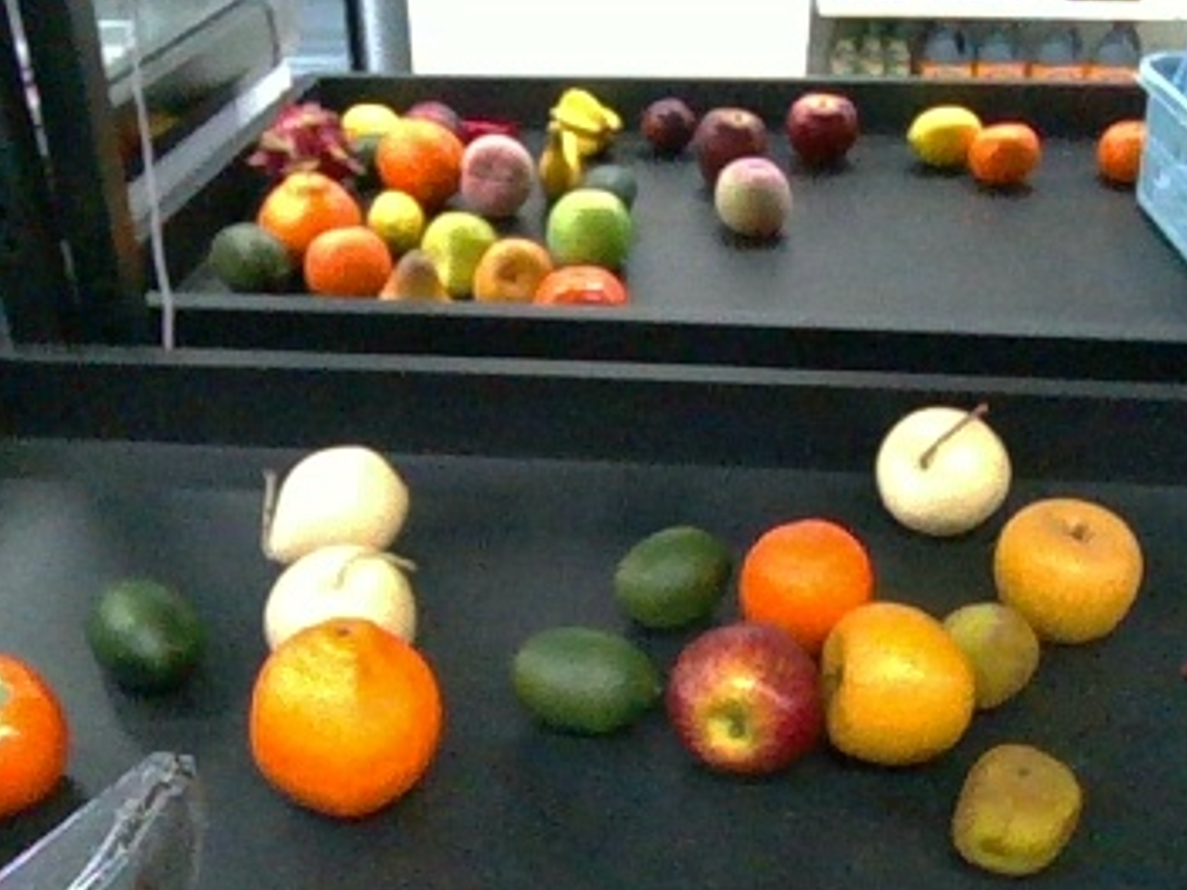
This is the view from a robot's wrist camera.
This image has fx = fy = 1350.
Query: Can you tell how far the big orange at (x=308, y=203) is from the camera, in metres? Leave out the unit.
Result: 1.304
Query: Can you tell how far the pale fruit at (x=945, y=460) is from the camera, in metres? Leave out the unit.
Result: 0.888
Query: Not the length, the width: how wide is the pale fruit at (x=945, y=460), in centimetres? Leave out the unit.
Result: 8.6
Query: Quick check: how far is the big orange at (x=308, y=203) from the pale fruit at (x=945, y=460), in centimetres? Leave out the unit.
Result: 71.7
